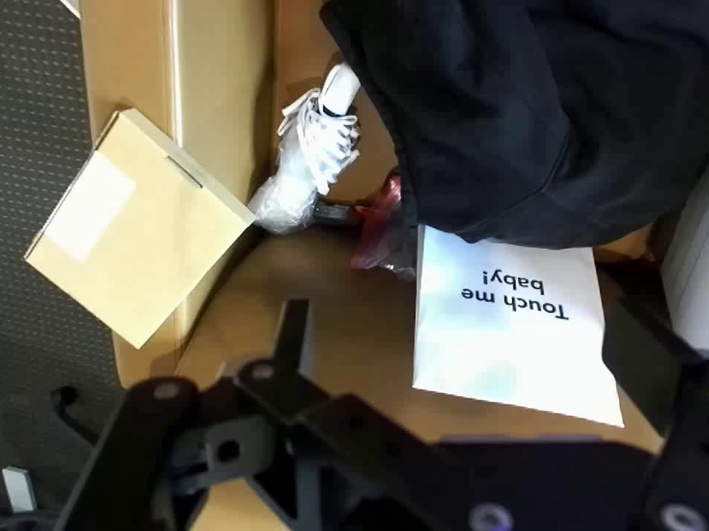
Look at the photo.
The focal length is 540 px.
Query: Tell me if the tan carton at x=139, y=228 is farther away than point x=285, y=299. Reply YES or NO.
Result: NO
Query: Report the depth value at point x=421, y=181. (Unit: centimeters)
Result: ~65.0 centimeters
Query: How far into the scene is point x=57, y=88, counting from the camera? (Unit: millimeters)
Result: ~1276 millimeters
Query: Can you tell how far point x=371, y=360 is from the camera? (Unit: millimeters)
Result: ~619 millimeters
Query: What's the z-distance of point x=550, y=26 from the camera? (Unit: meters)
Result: ~0.539 meters
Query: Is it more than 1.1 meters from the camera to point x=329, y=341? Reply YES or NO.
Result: NO
